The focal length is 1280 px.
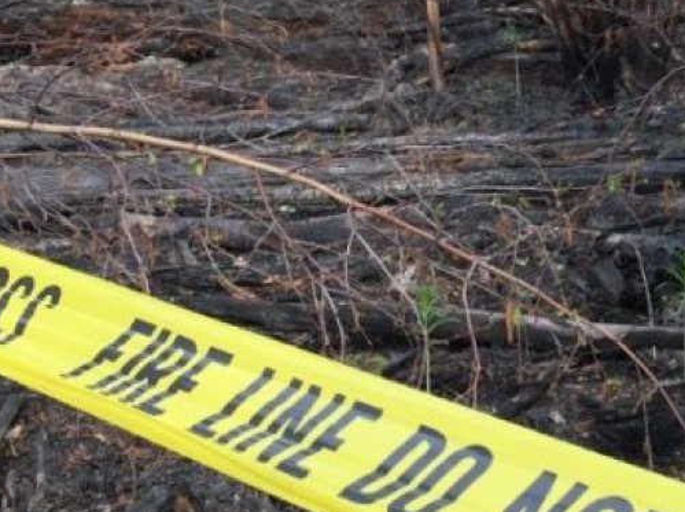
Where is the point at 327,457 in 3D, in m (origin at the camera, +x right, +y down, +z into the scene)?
(-0.03, 0.42, 2.65)

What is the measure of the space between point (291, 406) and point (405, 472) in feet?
1.24

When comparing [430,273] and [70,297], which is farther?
[430,273]

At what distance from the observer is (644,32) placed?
23.6 feet

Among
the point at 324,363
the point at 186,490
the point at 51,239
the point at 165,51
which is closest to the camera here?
the point at 324,363

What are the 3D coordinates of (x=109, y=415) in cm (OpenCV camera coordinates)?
(-53, 36, 292)

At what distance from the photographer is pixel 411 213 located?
535 centimetres

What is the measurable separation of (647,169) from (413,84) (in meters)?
2.49

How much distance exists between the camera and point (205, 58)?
8843 mm

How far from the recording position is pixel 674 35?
22.2 feet

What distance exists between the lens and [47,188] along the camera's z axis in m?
5.01

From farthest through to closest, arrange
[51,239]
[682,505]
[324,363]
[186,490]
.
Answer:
1. [51,239]
2. [186,490]
3. [324,363]
4. [682,505]

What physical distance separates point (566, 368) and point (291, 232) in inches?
65.6

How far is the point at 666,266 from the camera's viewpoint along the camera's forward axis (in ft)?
16.7

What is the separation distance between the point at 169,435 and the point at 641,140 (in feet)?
13.4

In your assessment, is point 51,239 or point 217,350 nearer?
point 217,350

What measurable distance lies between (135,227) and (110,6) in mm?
4699

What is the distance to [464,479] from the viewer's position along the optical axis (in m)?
2.50

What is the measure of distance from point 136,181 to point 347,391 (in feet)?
8.92

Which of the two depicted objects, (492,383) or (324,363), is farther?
(492,383)

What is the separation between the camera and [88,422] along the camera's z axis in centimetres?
437

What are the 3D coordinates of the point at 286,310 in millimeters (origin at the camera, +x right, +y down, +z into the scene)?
(-205, 200, 4658)

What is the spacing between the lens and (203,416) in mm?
2851
